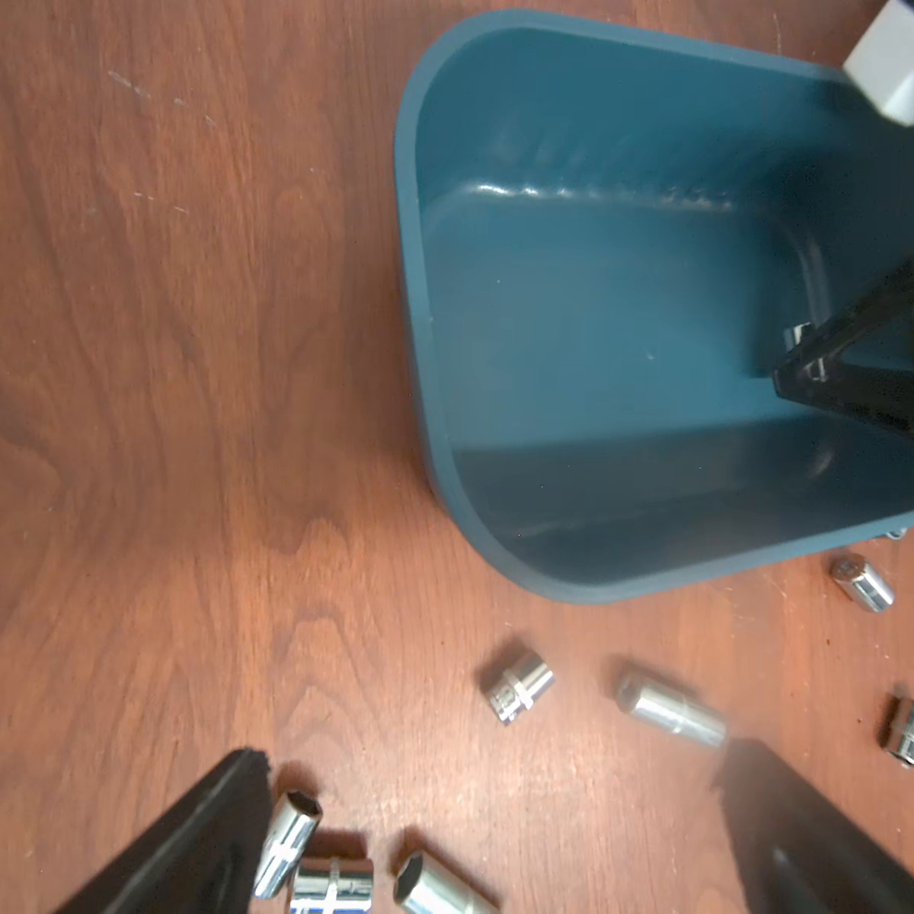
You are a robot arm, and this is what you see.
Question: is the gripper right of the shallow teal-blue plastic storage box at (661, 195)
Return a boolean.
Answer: false

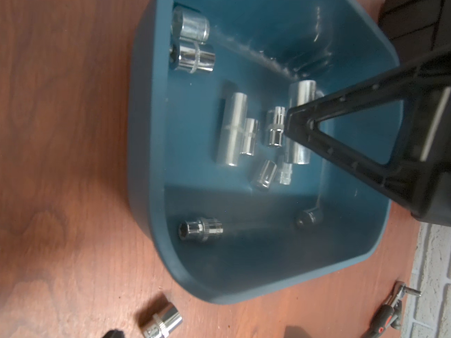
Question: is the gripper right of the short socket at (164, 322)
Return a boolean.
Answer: true

